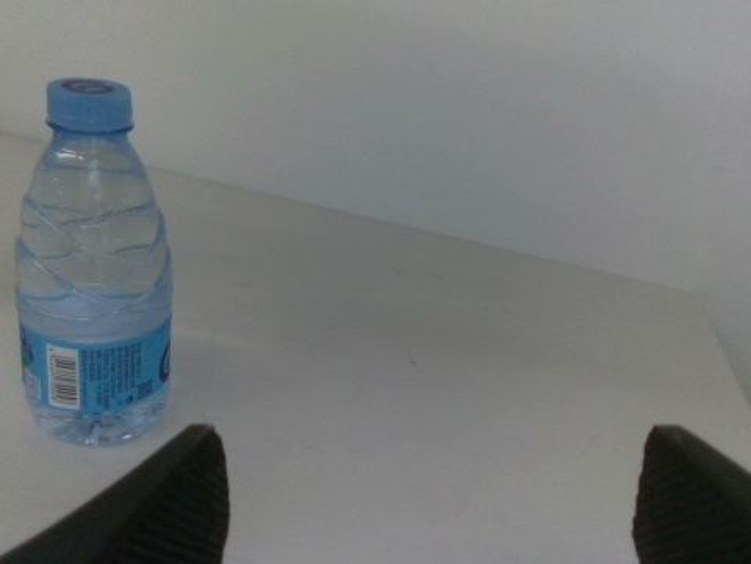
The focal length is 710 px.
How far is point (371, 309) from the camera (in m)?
0.508
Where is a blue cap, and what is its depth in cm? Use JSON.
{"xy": [89, 104], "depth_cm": 28.2}
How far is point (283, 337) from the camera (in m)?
0.454
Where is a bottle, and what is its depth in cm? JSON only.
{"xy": [93, 256], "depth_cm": 30.2}
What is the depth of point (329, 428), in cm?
38.6
